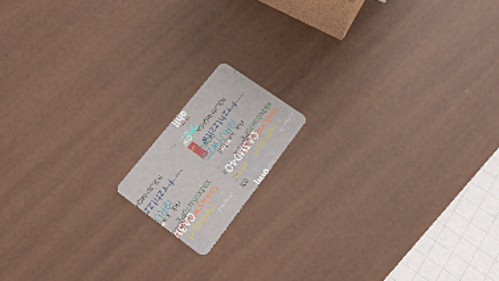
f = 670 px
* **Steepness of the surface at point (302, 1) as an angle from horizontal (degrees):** 90°
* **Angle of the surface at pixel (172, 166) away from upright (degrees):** 90°
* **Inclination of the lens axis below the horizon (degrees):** 70°
